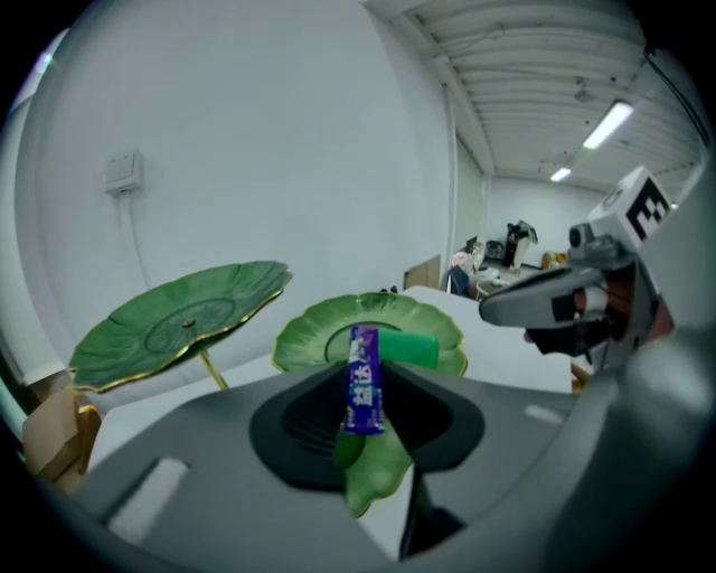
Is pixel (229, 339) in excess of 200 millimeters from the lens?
Yes.
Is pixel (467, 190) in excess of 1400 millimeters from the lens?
Yes.
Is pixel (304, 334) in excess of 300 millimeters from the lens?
No.
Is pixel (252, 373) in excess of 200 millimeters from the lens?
Yes.
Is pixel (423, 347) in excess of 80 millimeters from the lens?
Yes.
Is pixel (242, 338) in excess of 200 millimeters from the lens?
Yes.
